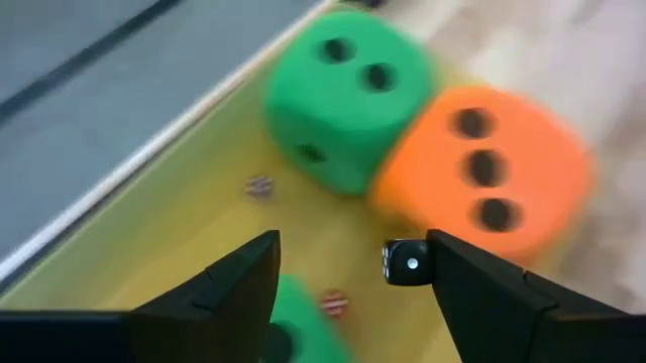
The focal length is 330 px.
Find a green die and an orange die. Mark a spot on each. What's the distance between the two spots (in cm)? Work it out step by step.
Green die: pixel (353, 81), depth ~ 17.0 cm
Orange die: pixel (486, 175), depth ~ 14.8 cm
Difference across the image ~ 7.7 cm
Depth difference = 17.0 - 14.8 = 2.2 cm
Distance = sqrt(difference across the image**2 + depth difference**2) = sqrt(7.7**2 + 2.2**2) = 8.0 cm
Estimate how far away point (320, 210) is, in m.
0.230
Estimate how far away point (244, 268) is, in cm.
7.5
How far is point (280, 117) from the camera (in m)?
0.185
